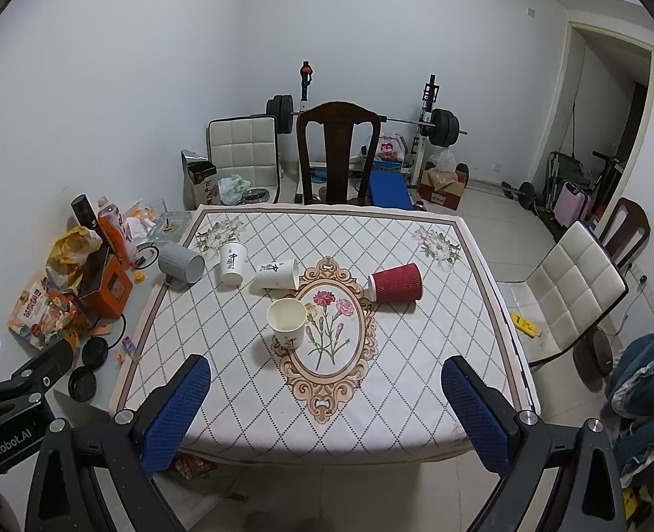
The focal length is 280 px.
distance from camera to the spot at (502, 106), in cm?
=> About 196.6 centimeters
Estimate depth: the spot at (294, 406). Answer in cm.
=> About 45.9 centimeters
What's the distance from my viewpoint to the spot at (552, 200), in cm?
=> About 221.4 centimeters
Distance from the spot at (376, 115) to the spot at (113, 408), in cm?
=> About 152.2 centimeters
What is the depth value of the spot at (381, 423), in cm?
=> About 43.9 centimeters
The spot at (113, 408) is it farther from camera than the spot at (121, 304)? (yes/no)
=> No
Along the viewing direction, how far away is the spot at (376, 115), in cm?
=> About 124.6 centimeters
